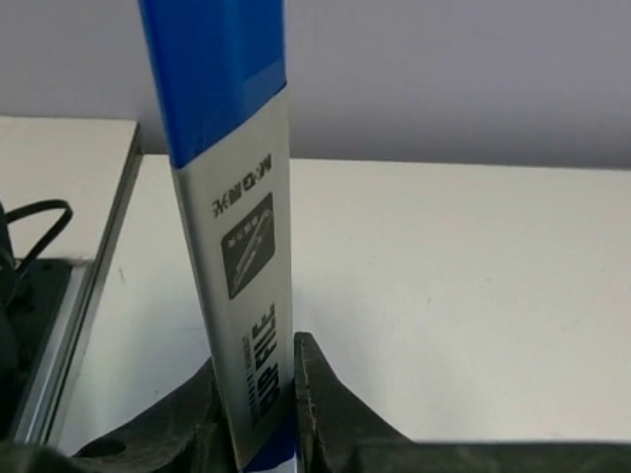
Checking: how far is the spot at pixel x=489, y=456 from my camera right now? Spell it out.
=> thirty-three millimetres
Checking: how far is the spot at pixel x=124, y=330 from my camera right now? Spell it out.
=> three hundred eighty-four millimetres
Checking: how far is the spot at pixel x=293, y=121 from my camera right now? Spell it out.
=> five hundred sixty-five millimetres
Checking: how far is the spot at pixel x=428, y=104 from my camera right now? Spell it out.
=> five hundred fifty-seven millimetres
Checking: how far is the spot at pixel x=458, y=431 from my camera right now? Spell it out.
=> three hundred forty-six millimetres
